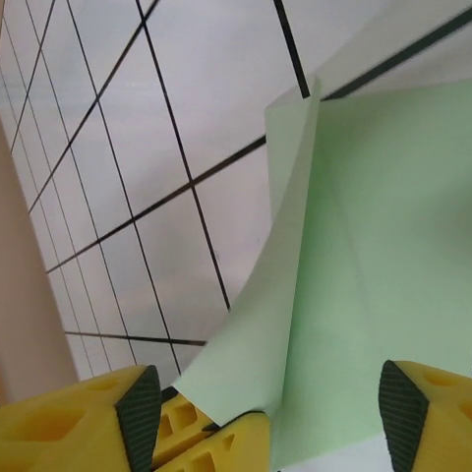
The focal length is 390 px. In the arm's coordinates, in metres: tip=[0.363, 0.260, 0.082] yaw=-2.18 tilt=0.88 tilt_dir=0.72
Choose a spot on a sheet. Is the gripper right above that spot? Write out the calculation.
Sheet: pixel (389, 246)
Where the gripper would land: (417, 301)
Gap right in the image ≈ -0.012 m
Gap up in the image ≈ 0.017 m
Image right, in the arm's axes = (cos(yaw), sin(yaw)) = (cos(-2.18), sin(-2.18)) = (-0.572, -0.820)
Image up, in the arm's axes = (-sin(yaw), cos(yaw)) = (0.820, -0.572)
Move = gap right * image right + gap up * image up = -0.012 * (-0.572, -0.820) + 0.017 * (0.820, -0.572) = (0.021, 0.000) m
Goal = tip + move = (0.363, 0.260) + (0.021, 0.000) = (0.384, 0.260) m
Length of the move = sqrt(0.021^2 + 0.000^2) = 0.021 m
Lined up (within 0.02 m)? 0.021 >= 0.02, so no
